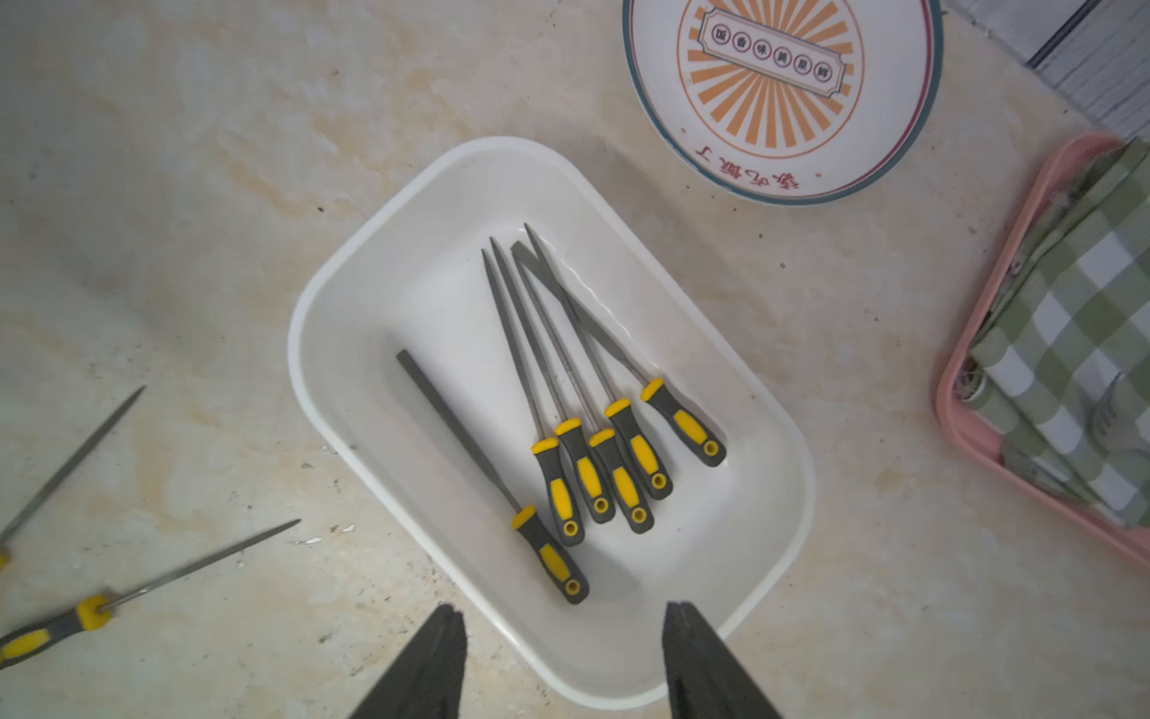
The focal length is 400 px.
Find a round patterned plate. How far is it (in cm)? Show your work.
Position in the image: (777, 93)
Edge pixels: (641, 102), (932, 102)
Apparent size = 932 − 641 = 291 px
Real size ≈ 18.1 cm
Depth = focal length × real size ÷ apparent size = 400 × 18.1 ÷ 291 = 24.9 cm
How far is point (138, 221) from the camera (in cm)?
24.0
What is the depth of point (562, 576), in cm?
23.5
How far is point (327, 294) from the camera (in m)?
0.19
